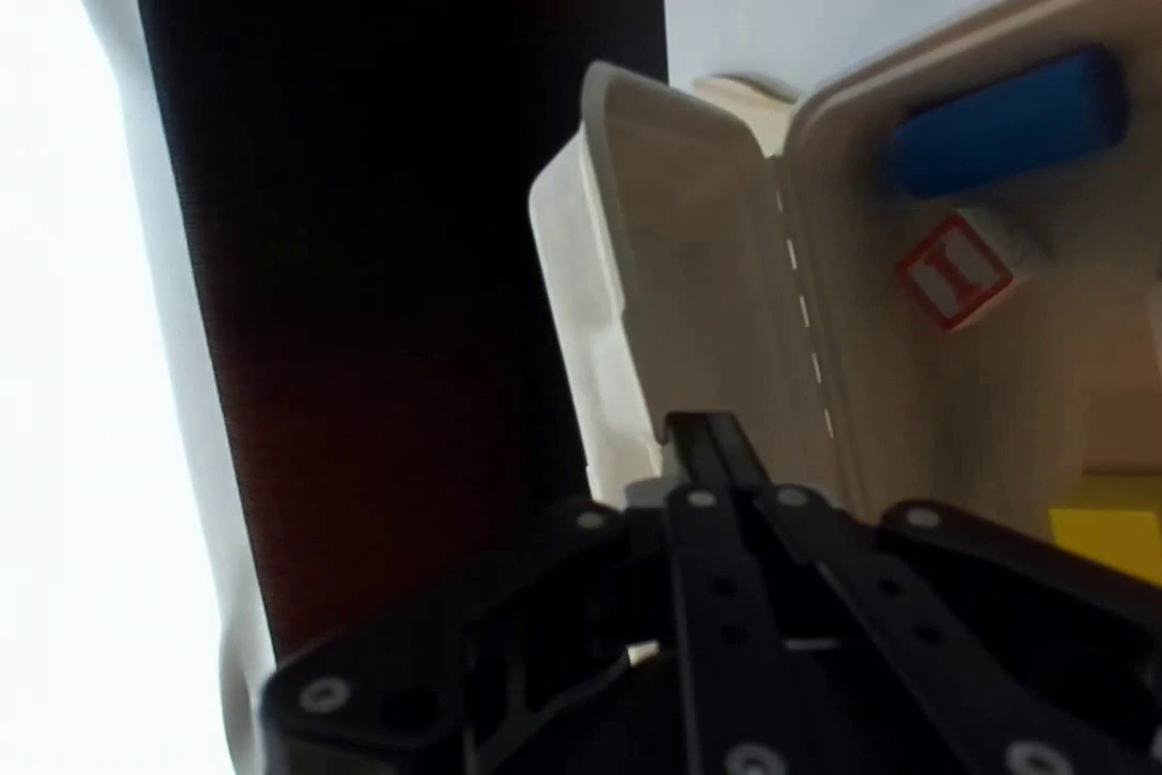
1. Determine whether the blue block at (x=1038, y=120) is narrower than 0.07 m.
Yes
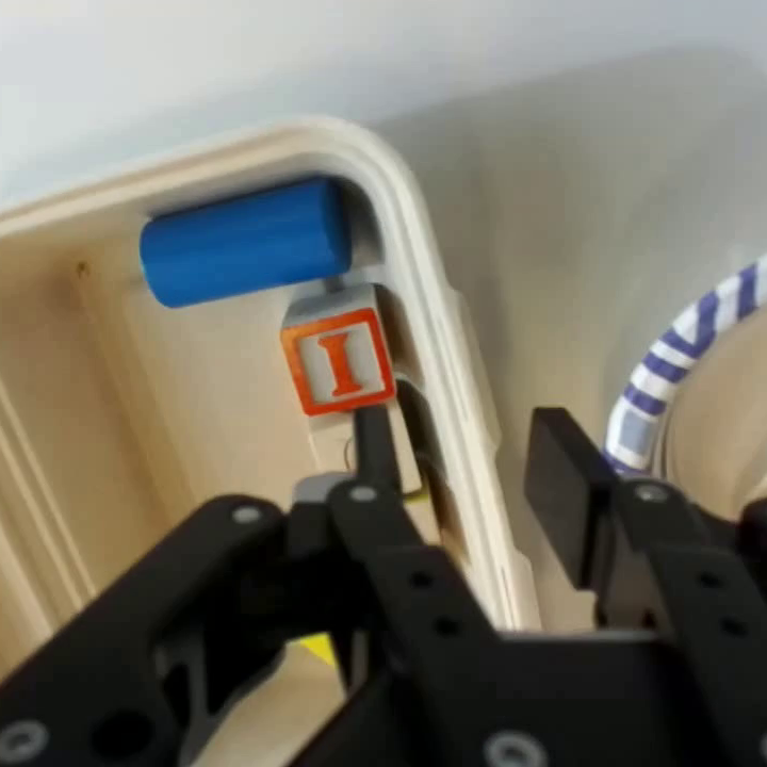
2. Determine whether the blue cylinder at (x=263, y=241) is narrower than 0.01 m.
No
